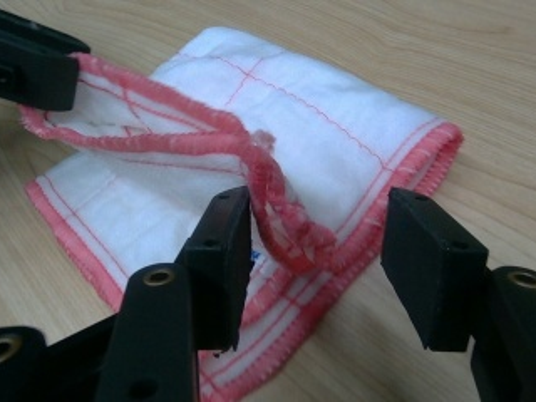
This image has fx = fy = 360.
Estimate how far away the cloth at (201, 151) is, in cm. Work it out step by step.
True size ≈ 13.1 cm
Edge pixels: (89, 55), (351, 281)
Apparent size = √((351 - 89)² + (281 - 55)²) = 346 px
Depth = focal length × true size / apparent size = 360 × 13.1 / 346 = 13.6 cm
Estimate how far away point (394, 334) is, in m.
0.124
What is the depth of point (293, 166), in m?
0.143
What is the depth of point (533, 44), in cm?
19.4
